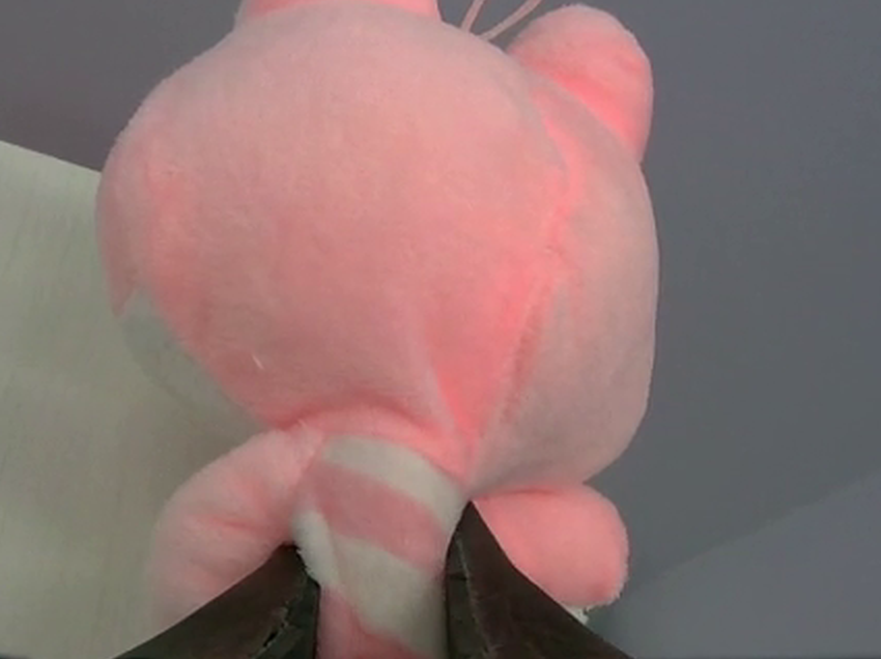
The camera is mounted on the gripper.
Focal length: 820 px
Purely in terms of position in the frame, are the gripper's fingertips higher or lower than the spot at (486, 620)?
Higher
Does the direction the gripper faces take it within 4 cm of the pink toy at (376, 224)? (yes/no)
No
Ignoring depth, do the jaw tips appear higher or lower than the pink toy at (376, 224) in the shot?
Lower
